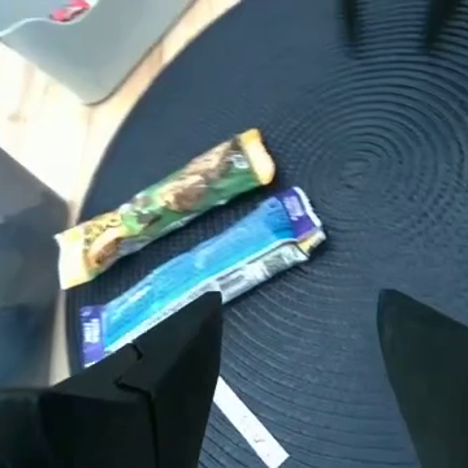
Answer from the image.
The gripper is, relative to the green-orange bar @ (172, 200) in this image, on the right.
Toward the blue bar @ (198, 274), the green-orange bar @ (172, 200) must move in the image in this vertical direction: down.
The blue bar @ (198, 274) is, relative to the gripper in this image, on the left.
